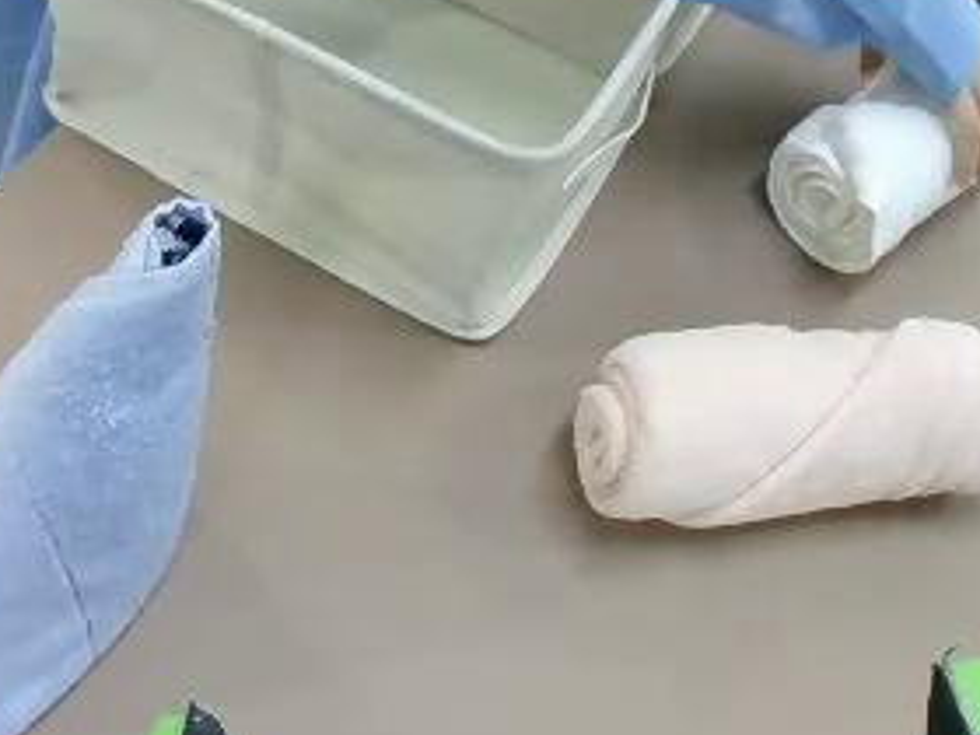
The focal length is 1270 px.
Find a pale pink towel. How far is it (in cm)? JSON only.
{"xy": [712, 425], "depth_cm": 54.1}
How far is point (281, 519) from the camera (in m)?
0.557
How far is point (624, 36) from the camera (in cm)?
70.4
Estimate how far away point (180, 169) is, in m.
0.624
